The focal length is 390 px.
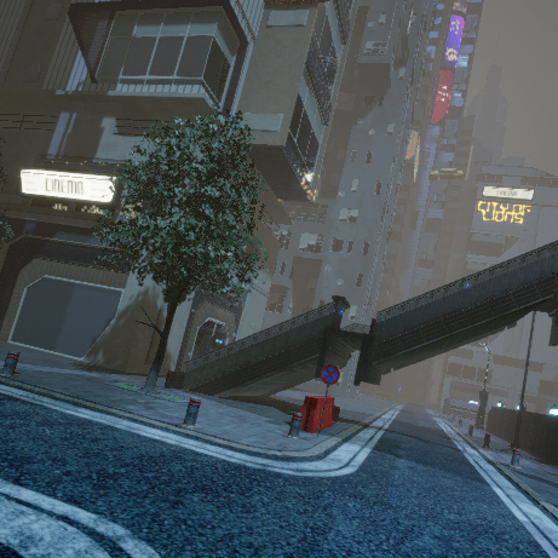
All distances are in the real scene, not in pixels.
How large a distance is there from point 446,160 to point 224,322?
69405 mm

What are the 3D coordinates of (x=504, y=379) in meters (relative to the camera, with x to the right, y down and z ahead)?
(41.40, 18.47, 65.38)

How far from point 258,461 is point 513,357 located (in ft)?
244

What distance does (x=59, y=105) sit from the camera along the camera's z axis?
71.4 ft

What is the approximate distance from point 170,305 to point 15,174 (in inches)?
547

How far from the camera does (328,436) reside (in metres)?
9.85

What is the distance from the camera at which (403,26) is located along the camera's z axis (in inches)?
1588

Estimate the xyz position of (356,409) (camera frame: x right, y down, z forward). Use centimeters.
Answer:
(451, 758, 2123)

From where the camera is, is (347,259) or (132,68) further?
(347,259)

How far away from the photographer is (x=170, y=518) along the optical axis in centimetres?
356

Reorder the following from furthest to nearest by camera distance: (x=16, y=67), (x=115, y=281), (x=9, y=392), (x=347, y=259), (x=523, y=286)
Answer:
(x=347, y=259) > (x=16, y=67) > (x=115, y=281) > (x=523, y=286) > (x=9, y=392)

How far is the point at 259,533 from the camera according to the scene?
11.6ft

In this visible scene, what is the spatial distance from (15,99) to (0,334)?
12195 millimetres

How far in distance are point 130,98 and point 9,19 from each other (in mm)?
10686

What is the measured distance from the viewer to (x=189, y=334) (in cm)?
1956

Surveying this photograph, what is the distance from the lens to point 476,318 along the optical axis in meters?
11.4

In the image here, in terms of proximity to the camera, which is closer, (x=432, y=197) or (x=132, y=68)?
(x=132, y=68)

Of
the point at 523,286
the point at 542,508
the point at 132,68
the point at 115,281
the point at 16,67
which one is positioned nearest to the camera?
the point at 542,508

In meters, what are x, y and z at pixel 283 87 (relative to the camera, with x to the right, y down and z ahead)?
(0.41, -9.48, 20.86)

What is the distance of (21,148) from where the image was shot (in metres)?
21.3

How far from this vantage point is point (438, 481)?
284 inches

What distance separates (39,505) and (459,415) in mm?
50060

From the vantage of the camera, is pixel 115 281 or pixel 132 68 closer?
pixel 115 281
